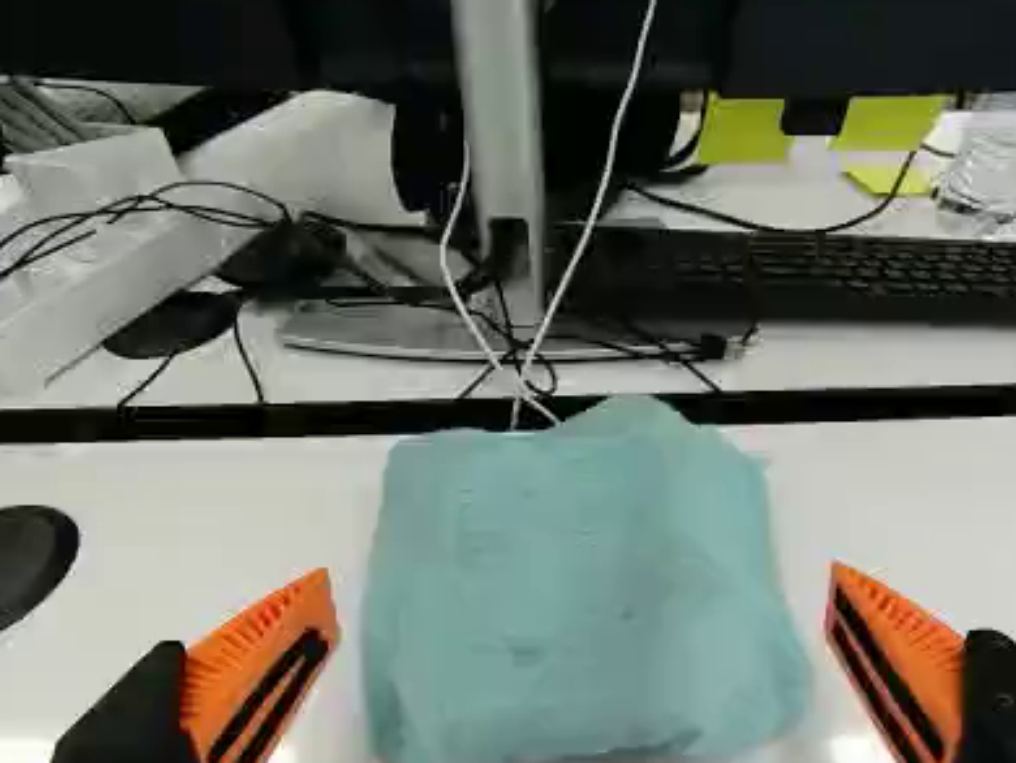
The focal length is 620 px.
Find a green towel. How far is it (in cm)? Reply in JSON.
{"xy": [574, 592], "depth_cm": 26.1}
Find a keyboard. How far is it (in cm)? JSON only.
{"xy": [644, 272], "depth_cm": 44.9}
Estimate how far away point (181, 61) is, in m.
0.390
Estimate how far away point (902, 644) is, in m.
0.140
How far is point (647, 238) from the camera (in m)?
0.497
